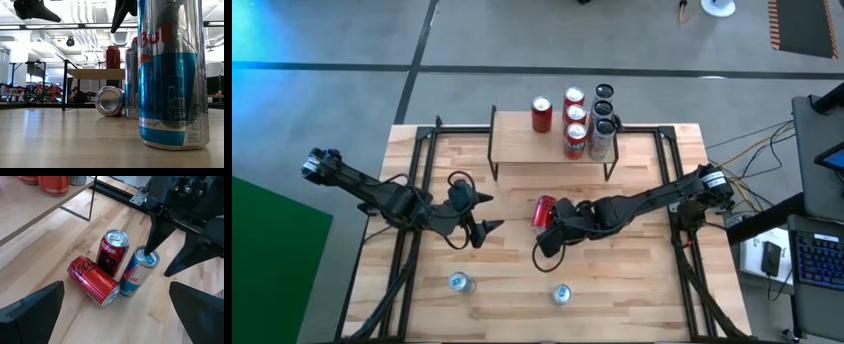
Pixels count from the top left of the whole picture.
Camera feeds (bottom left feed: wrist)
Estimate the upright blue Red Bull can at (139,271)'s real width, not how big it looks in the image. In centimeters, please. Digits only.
4.8
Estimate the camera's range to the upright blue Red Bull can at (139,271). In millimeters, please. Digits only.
298
